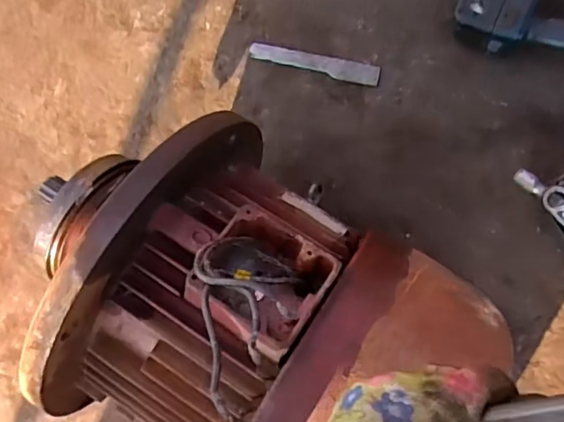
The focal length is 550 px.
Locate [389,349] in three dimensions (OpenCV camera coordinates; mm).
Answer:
(86, 111, 443)

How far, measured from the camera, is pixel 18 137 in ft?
2.944

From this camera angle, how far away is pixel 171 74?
0.820 metres

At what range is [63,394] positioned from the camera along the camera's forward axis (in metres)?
0.529

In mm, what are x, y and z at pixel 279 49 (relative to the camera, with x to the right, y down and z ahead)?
(-4, -228, 777)

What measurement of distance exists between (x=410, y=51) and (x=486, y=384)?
534 millimetres

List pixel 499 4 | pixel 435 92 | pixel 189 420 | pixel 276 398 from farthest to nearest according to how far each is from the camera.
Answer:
1. pixel 435 92
2. pixel 499 4
3. pixel 189 420
4. pixel 276 398

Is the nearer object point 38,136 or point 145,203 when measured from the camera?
point 145,203

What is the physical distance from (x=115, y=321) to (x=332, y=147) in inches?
15.27

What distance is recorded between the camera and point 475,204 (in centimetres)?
70.7

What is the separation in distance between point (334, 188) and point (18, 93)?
21.42 inches

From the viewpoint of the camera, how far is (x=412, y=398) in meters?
0.273

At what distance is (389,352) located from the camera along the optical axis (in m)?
0.442

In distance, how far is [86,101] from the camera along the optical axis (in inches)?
34.02

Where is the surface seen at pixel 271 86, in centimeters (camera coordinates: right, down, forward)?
(-1.5, -17.6, 77.9)

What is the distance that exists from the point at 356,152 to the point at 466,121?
0.478 ft

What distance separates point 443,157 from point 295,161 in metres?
0.198

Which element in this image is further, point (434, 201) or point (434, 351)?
point (434, 201)

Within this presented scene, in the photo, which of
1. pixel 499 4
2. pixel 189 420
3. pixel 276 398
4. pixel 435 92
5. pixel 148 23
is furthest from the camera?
pixel 148 23

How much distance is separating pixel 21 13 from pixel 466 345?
0.834 meters

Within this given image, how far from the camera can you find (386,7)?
72.8 centimetres

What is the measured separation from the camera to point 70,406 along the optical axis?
564 millimetres

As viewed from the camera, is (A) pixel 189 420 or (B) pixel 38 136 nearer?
(A) pixel 189 420
